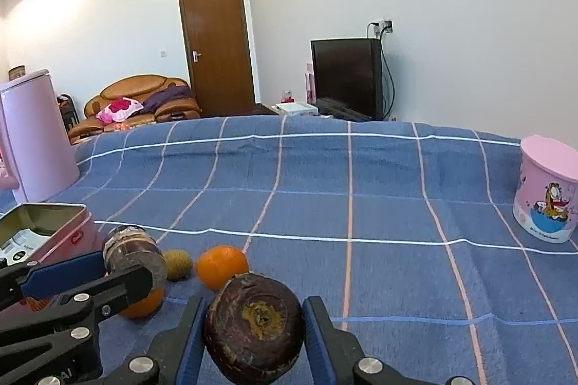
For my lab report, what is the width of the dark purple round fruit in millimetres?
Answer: 37
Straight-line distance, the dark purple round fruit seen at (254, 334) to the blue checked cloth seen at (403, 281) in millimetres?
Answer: 158
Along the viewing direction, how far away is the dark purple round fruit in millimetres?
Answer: 99
